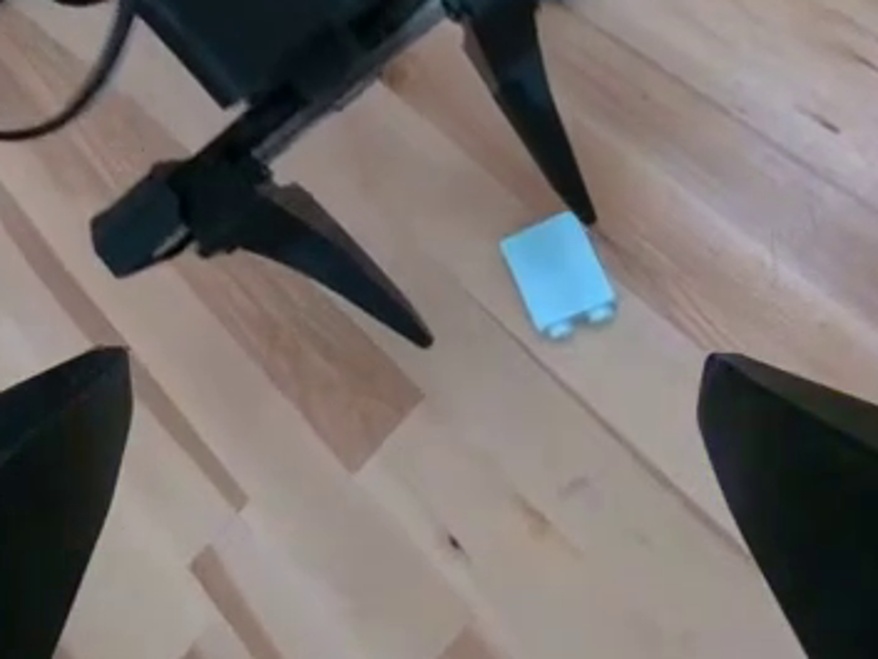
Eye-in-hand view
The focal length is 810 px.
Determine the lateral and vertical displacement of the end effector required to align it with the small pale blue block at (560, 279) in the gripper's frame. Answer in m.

Right by 0.07 m and down by 0.07 m.

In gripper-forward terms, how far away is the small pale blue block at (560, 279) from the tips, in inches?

Roughly 8 in.

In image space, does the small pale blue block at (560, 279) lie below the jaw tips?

No.

